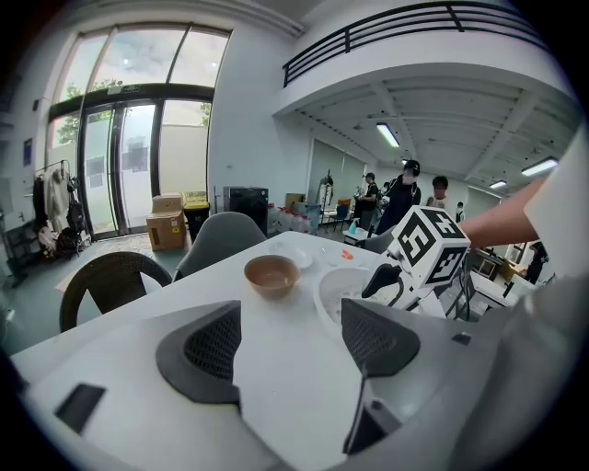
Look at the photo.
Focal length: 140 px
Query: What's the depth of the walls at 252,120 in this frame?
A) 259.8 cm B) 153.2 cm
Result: A)
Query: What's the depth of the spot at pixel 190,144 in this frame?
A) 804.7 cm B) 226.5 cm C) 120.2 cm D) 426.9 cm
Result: B)
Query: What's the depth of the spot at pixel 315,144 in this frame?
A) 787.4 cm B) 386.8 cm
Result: B)
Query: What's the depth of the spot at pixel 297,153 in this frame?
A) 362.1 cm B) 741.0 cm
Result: A)
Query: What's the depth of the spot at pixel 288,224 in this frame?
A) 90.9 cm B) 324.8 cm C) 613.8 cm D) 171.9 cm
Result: B)
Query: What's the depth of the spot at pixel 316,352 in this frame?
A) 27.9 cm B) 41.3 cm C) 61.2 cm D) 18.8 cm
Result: D)
